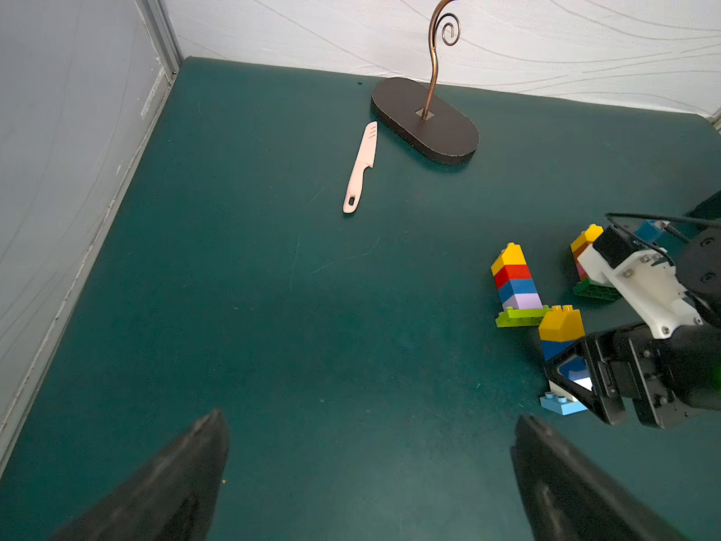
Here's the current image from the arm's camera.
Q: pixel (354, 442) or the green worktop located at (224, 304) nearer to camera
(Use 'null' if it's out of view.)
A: pixel (354, 442)
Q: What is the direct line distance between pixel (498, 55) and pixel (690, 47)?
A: 14.3 inches
